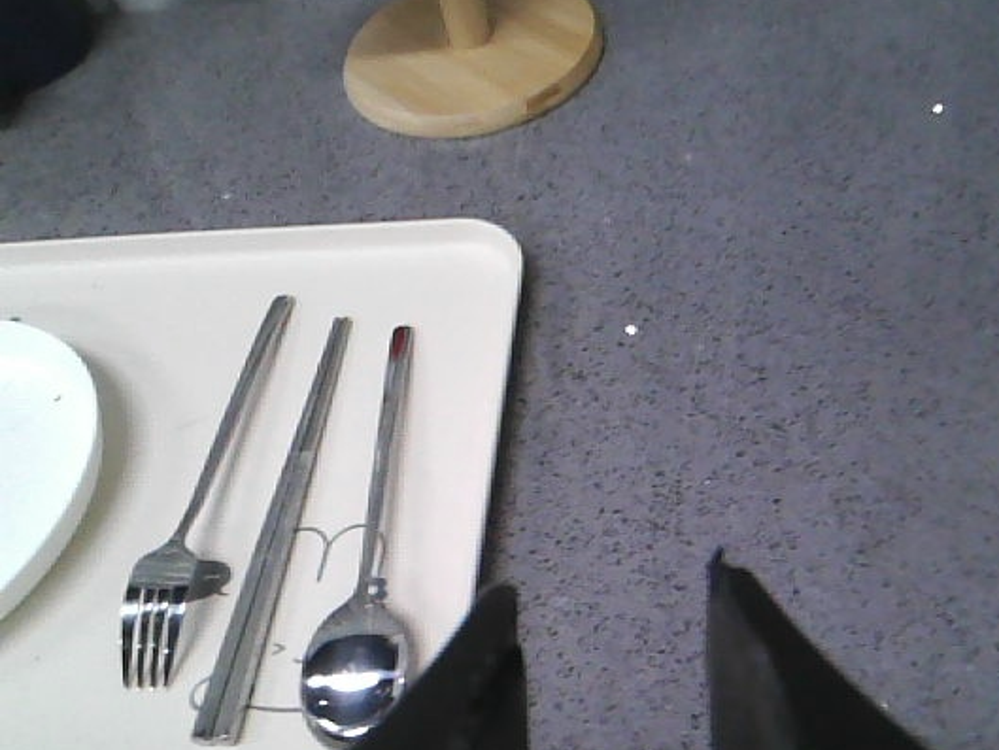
Question: Want the white plate located at (48, 393) closer to the image centre? Push it from which side, left or right?
Answer: Left

Question: If one sentence says the white plate located at (48, 393) is not left of centre and another says the white plate located at (48, 393) is not right of centre, which sentence is correct, the first or the second?
Answer: The second

Question: From the camera's view, if the gripper moved a little rightward, would the space between it and the spoon handle located at (371, 590) get larger or smaller?
Answer: Larger

